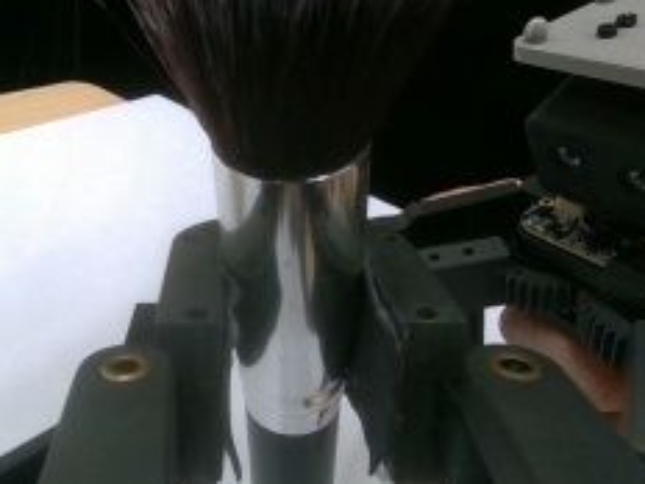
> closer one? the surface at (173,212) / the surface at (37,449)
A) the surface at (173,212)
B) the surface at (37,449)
B
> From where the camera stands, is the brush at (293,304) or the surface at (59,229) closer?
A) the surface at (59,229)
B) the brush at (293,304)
B
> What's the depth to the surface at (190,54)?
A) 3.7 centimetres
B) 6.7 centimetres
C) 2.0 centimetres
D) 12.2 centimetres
B
